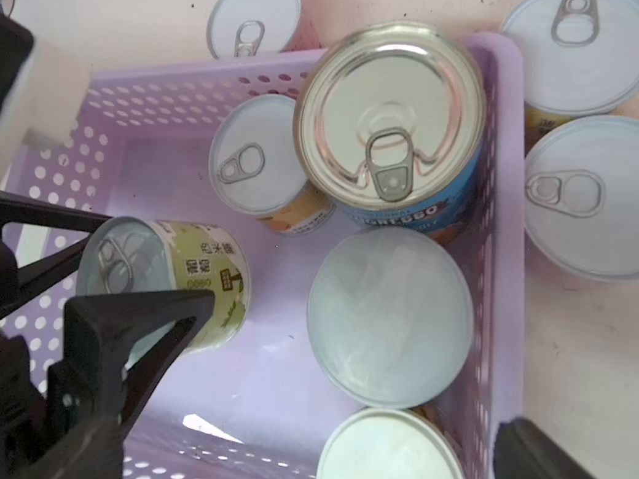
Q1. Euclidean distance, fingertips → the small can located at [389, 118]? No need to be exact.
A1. 5 inches

